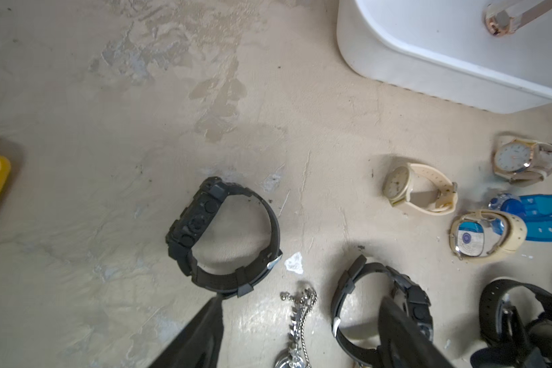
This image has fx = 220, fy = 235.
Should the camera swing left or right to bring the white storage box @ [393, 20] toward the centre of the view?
right
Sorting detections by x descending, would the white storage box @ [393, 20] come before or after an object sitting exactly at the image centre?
before
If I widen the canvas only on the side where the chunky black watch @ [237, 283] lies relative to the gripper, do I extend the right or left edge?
left
